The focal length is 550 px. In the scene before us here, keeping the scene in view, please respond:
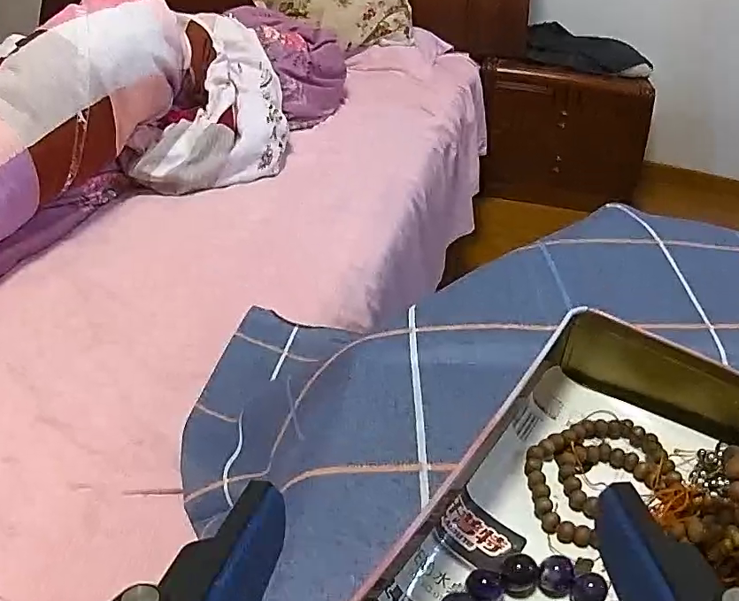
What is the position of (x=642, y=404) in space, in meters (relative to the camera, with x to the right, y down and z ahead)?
(0.132, 0.049, 0.237)

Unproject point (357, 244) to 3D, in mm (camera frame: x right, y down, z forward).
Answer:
(-16, -69, 676)

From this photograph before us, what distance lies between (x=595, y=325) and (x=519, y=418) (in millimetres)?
56

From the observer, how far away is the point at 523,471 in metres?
0.210

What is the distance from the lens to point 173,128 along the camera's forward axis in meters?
0.824

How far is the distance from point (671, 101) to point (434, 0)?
0.960 metres

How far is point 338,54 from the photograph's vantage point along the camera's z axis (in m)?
1.123

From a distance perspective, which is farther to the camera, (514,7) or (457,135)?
(514,7)

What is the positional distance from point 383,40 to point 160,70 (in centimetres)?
82.9

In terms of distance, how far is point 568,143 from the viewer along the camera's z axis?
155.8 centimetres

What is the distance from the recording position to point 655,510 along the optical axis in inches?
7.13

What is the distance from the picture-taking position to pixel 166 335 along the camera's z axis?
531 millimetres

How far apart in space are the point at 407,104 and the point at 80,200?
0.730 metres

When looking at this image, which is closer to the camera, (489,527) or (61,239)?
(489,527)

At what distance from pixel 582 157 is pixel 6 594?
67.34 inches

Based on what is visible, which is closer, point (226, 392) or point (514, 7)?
point (226, 392)

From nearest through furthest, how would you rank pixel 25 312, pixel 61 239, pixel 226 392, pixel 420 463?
pixel 420 463, pixel 226 392, pixel 25 312, pixel 61 239

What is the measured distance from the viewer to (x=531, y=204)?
170.4 centimetres

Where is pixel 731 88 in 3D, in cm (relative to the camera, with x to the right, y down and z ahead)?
(132.6, -84.3, 161.7)

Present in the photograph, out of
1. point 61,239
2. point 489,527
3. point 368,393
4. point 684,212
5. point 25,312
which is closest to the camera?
point 489,527

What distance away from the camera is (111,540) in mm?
345

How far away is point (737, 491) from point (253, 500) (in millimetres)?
155

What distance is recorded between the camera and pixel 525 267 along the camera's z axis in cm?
33.3
